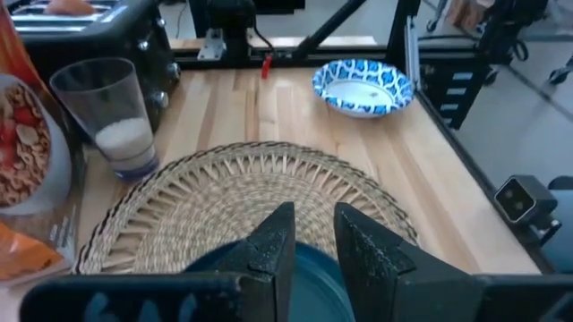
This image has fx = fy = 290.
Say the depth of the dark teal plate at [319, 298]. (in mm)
273 mm
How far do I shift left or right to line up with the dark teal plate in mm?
18 mm right
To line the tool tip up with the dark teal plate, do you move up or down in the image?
Down
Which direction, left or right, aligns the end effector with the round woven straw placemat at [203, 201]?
Left
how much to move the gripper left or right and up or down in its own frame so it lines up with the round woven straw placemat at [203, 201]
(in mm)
120 mm left, then 116 mm down
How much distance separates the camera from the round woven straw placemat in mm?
369 mm
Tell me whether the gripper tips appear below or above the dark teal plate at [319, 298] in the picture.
Above
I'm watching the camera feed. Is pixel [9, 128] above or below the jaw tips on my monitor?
Above
